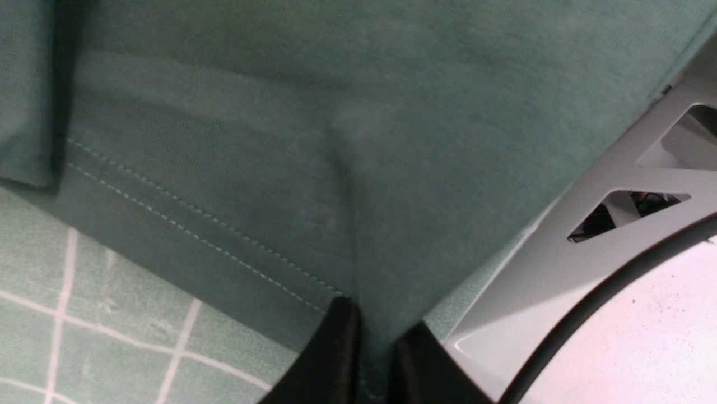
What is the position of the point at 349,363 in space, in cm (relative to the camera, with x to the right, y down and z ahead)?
(-0.2, 2.7, 8.7)

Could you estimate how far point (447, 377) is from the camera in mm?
81

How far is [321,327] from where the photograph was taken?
9.8 cm

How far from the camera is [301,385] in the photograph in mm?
78

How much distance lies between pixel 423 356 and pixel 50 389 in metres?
0.156

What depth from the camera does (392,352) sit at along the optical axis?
9.5cm

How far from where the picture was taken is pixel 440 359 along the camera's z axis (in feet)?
0.285

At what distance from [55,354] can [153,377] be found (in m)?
0.032

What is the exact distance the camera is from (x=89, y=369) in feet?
0.560

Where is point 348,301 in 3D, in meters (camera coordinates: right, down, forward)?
(-0.003, 0.021, 0.112)

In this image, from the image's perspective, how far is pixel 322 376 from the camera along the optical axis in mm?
81

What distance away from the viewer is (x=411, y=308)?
10.3cm

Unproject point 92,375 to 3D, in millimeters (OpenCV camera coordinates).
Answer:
(-91, 57, 173)

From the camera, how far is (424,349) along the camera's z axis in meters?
0.090
